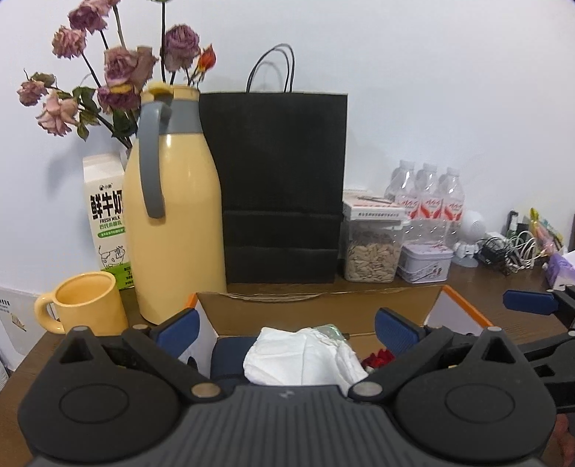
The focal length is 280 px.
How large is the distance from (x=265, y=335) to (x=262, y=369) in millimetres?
37

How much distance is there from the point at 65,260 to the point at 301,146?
2.199 ft

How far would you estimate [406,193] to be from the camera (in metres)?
0.543

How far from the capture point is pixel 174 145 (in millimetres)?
293

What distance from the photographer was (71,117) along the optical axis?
29.4 centimetres

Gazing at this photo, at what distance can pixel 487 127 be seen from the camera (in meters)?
0.531

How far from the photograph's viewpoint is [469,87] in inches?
19.63

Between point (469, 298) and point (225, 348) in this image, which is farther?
point (469, 298)

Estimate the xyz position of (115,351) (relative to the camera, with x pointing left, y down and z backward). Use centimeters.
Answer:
(6.0, 4.1, -7.6)

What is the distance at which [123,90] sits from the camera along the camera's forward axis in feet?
0.949

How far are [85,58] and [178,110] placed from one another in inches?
17.06

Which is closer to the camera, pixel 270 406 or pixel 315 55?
pixel 270 406

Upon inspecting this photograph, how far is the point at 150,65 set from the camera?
0.304m

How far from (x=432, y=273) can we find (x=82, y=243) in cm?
80.7

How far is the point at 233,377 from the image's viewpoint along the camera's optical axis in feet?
0.760

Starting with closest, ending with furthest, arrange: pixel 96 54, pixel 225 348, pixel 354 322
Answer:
pixel 225 348 < pixel 354 322 < pixel 96 54

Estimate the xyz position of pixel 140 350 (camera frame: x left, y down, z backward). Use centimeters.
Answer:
(4.7, 3.7, -7.3)

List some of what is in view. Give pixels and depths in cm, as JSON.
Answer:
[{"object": "thermos jug", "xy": [171, 217], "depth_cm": 29.5}, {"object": "crumpled white cloth", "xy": [304, 359], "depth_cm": 20.8}, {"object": "open cardboard box", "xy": [318, 304], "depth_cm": 31.9}]
